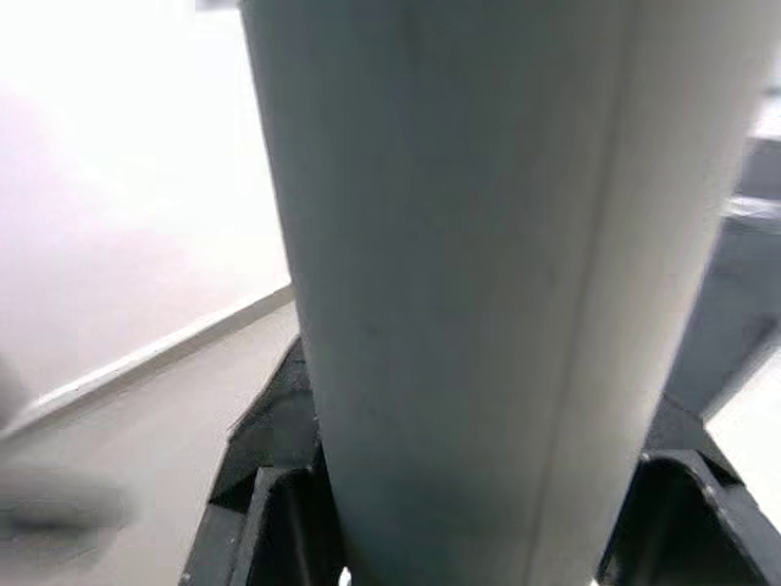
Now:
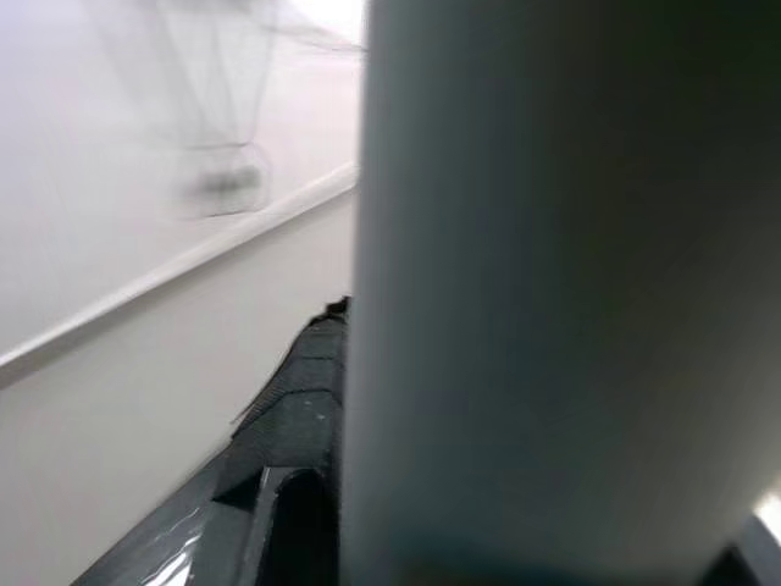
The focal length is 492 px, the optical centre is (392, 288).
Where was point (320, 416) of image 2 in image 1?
moved
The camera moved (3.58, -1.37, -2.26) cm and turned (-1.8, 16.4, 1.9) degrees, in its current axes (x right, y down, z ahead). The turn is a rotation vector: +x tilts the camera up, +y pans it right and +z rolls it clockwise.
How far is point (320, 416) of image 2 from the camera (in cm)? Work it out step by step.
Match in image 1: it moved, so can't triangulate
Depth by eye: about 6.7 cm
